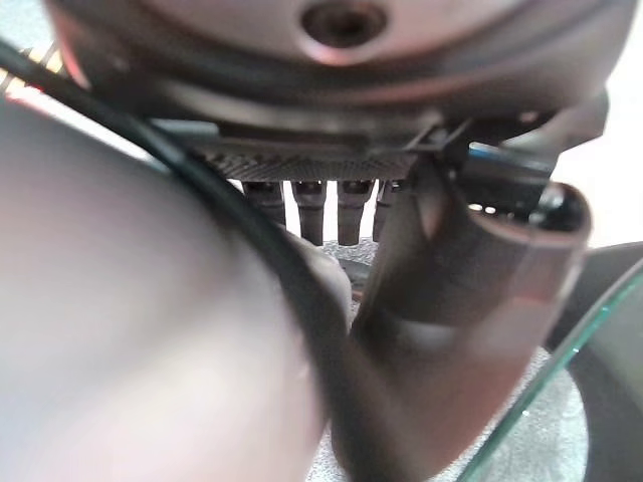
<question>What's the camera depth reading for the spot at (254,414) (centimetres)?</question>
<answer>around 7.1 centimetres</answer>
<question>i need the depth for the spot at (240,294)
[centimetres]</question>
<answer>around 6.5 centimetres</answer>
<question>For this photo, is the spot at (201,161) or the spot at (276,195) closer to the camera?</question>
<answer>the spot at (201,161)</answer>
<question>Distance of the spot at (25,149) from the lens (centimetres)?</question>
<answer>around 4.7 centimetres</answer>
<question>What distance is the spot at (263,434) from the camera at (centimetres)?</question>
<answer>around 7.3 centimetres</answer>
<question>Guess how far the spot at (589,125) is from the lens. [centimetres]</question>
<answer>around 5.5 centimetres</answer>
